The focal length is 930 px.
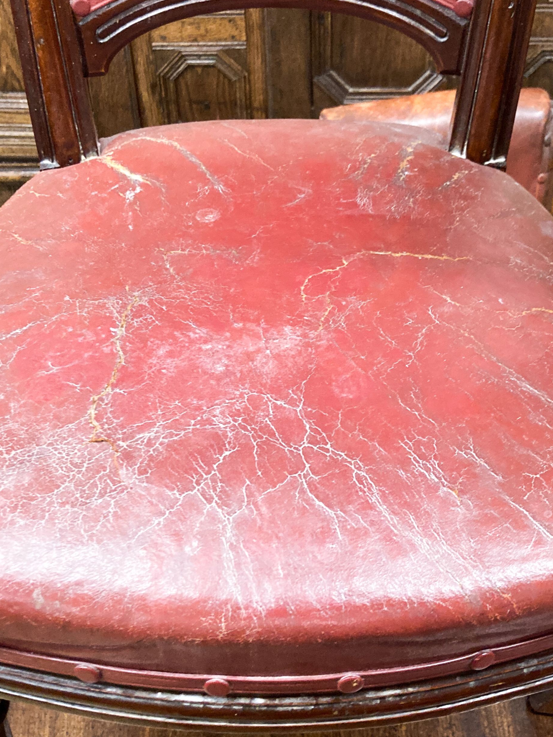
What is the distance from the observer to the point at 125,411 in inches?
23.6

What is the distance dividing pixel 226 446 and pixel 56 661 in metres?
0.16

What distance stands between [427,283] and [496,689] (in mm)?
290

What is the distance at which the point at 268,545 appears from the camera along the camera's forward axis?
53 cm

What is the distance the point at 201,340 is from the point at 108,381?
7 cm

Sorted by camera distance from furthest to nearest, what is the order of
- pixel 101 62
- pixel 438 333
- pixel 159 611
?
1. pixel 101 62
2. pixel 438 333
3. pixel 159 611

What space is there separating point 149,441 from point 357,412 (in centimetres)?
13

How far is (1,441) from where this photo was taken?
0.59 m

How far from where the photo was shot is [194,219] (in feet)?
2.53

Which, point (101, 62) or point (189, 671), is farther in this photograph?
point (101, 62)

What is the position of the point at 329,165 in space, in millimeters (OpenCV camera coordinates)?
(48, -182, 833)

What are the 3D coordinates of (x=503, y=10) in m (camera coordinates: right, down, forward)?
(0.20, -0.31, 0.80)

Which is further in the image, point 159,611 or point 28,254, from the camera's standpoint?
point 28,254

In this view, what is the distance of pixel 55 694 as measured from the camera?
59 cm

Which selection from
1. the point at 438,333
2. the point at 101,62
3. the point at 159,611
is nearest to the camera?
the point at 159,611

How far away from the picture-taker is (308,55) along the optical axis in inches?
59.2

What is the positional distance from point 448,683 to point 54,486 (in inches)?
10.6

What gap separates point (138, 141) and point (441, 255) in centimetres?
32

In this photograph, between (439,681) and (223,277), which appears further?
(223,277)

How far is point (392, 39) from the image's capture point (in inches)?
58.6

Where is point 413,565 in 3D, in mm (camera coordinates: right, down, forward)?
(77, 111, 522)

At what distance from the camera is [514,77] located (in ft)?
2.73

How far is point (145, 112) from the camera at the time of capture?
61.7 inches
